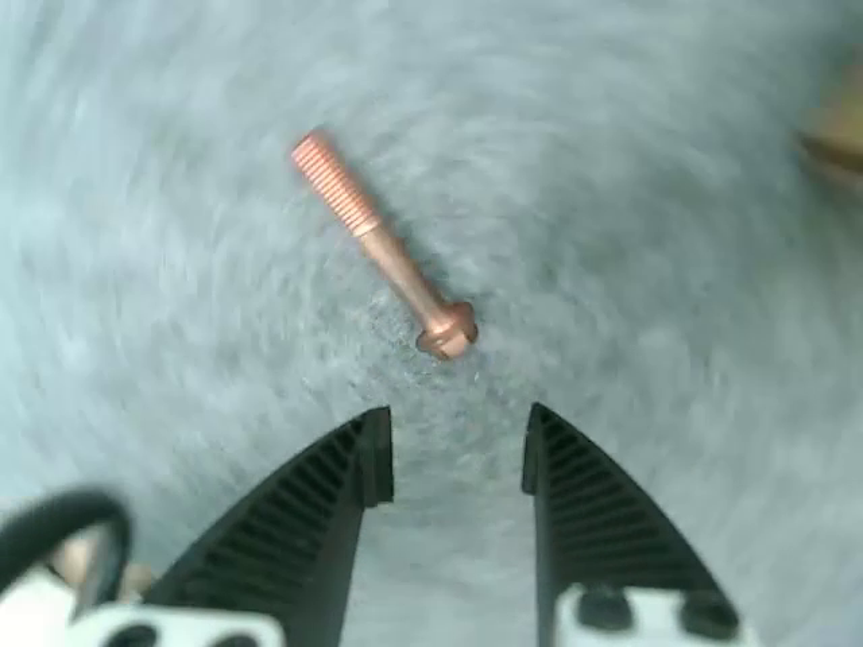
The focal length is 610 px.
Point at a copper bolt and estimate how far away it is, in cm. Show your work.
Position in the image: (448, 336)
Edge pixels: (292, 151), (464, 349)
Apparent size = √((464 − 292)² + (349 − 151)²) = 262 px
Physical size ≈ 7.6 cm
Depth = focal length × physical size ÷ apparent size = 610 × 7.6 ÷ 262 = 17.7 cm
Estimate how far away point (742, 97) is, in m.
0.161
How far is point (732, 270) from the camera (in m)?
0.184
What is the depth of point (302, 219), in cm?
17.7
